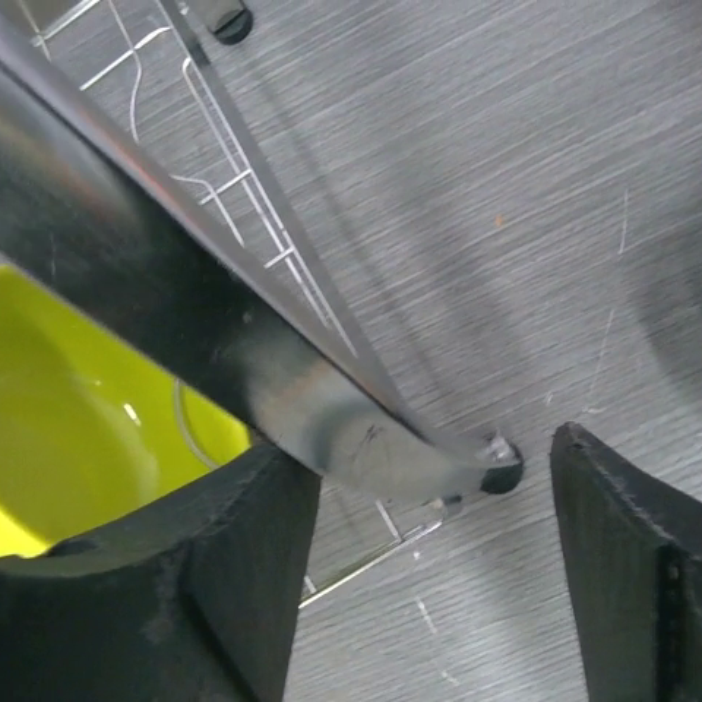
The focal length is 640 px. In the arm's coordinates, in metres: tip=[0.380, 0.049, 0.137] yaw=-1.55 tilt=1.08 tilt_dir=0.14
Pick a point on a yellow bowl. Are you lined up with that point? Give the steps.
Yellow bowl: at (18, 380)
Where the gripper would land if lowered straight down: (434, 435)
Gap right in the picture ~ -0.132 m
Gap up in the picture ~ 0.020 m
Picture right, in the arm's axes = (cos(yaw), sin(yaw)) = (cos(-1.55), sin(-1.55)) = (0.021, -1.000)
Picture up, in the arm's axes = (-sin(yaw), cos(yaw)) = (1.000, 0.021)
Move = gap right * picture right + gap up * picture up = -0.132 * (0.021, -1.000) + 0.020 * (1.000, 0.021) = (0.017, 0.132) m
New position = tip + move = (0.380, 0.049) + (0.017, 0.132) = (0.397, 0.181) m
Length of the move = sqrt(0.017**2 + 0.132**2) = 0.133 m
Lined up (within 0.02 m)? 0.133 >= 0.02, so no
